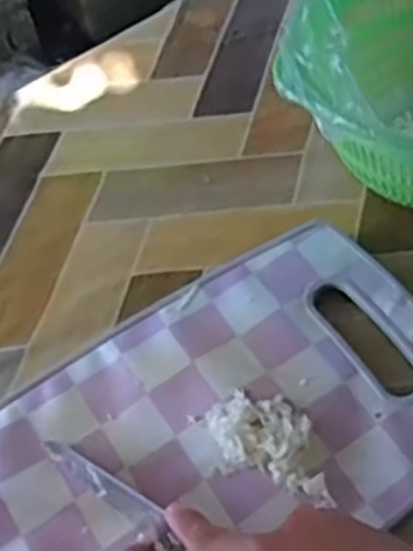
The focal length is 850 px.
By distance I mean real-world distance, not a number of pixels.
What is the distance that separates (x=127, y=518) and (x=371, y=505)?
146 millimetres

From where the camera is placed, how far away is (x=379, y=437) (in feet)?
1.70

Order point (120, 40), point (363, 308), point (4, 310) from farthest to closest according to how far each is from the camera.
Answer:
1. point (120, 40)
2. point (4, 310)
3. point (363, 308)

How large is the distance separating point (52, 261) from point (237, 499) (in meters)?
0.25

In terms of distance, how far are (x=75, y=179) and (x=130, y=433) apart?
24.2 centimetres

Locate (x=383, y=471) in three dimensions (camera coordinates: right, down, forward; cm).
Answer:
(10.7, 11.8, 50.7)

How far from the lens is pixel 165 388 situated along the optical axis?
1.849ft

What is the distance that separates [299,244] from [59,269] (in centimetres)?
18.4

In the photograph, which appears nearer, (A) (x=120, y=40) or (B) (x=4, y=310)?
(B) (x=4, y=310)

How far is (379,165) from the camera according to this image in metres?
0.56

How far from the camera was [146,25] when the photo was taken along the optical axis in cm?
81.8

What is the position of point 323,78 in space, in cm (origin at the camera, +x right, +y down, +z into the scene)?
(7.7, -12.8, 54.9)

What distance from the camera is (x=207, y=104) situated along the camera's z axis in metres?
0.73

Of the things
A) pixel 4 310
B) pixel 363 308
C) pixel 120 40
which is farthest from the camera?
pixel 120 40

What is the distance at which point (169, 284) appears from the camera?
2.057 ft

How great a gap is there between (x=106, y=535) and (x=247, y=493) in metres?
0.09

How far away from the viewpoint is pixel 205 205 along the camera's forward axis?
0.67 meters

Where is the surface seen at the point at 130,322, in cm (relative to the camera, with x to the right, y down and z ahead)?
(-5.2, 3.3, 59.9)

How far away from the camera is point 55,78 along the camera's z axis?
78.2cm

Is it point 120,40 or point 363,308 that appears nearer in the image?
point 363,308

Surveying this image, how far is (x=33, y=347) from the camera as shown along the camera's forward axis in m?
0.62

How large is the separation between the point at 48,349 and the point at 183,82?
0.28 m
